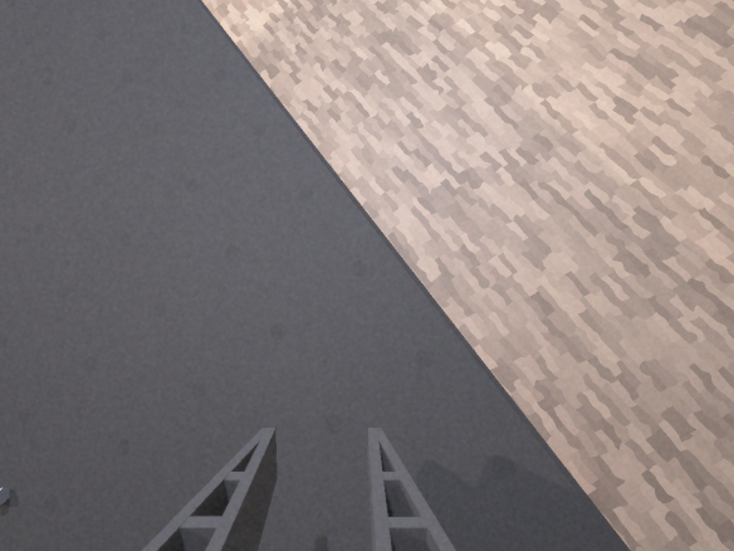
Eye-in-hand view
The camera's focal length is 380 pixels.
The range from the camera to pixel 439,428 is 13.6 centimetres.
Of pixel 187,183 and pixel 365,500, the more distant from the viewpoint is pixel 187,183.
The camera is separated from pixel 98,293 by 18.1 centimetres.
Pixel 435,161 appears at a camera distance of 96.7 centimetres.
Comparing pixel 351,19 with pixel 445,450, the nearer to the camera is pixel 445,450.
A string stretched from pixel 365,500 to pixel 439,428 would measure 3.7 centimetres.
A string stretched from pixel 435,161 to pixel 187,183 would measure 86.4 centimetres.
